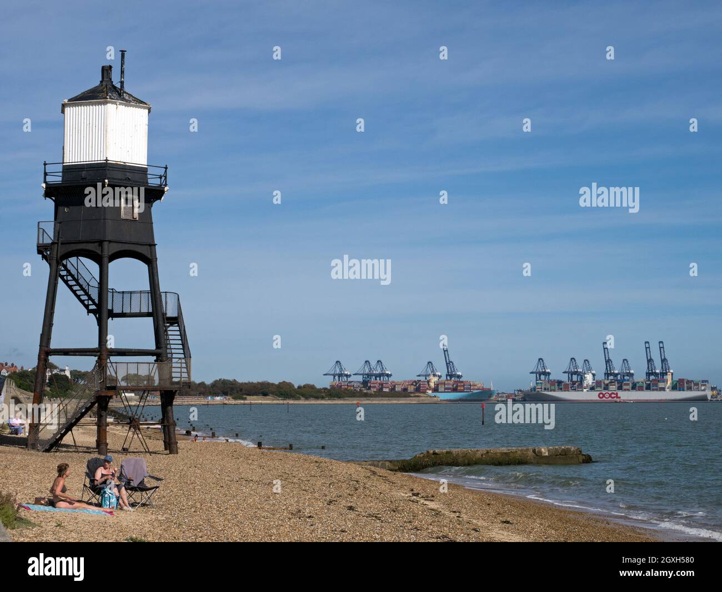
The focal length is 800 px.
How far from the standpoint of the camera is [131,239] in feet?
98.7

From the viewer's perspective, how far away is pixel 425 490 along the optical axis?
2834 cm

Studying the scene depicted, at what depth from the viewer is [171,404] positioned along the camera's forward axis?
3133 centimetres

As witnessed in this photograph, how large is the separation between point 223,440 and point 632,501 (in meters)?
36.5

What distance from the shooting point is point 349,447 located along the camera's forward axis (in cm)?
6034

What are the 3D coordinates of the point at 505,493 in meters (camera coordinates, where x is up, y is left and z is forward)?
(-8.03, -5.85, 32.31)

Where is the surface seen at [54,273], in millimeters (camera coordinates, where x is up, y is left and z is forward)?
(839, 11449, 29719)

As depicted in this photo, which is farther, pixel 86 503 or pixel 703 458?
pixel 703 458

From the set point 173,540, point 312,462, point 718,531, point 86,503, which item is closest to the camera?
point 173,540

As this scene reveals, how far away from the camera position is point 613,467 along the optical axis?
4503 centimetres

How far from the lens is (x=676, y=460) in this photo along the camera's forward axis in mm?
50156

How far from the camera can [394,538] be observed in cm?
1633

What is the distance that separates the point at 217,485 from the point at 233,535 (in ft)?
26.4

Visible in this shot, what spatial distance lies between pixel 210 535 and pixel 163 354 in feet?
54.2

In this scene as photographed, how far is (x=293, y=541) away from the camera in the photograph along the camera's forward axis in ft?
49.1

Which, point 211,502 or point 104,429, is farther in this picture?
point 104,429

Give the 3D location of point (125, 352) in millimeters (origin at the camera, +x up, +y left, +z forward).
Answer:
(-2154, 8900, 30141)

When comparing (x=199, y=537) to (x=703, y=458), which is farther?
(x=703, y=458)

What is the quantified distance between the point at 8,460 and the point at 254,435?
52179mm

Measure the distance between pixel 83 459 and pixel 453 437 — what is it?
51.7 meters

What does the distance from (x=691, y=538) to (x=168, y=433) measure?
66.2 feet

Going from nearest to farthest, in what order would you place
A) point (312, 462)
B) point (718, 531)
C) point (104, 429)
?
point (718, 531)
point (104, 429)
point (312, 462)

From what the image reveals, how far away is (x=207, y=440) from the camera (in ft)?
192
